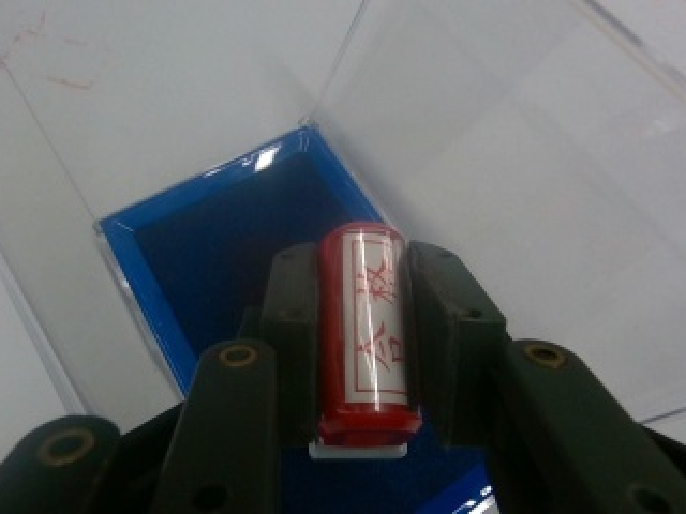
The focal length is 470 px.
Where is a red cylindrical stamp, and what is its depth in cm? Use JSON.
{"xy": [369, 414], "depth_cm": 7.8}
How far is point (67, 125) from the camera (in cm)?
18.8
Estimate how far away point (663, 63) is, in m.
0.222
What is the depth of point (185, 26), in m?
0.213
